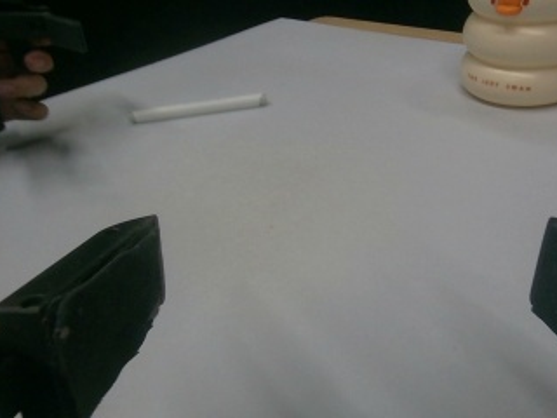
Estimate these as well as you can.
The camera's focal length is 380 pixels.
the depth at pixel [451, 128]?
29.2 centimetres
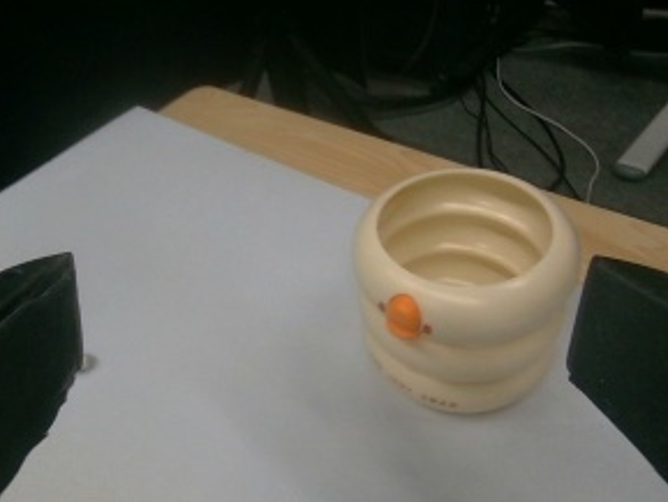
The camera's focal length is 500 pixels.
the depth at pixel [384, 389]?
29.9 centimetres
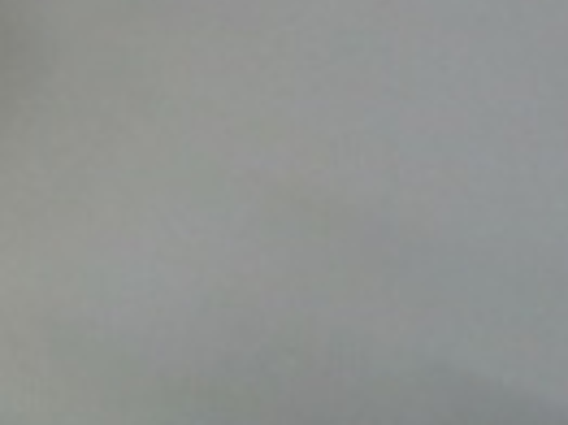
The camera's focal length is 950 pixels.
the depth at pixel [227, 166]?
21.2 centimetres
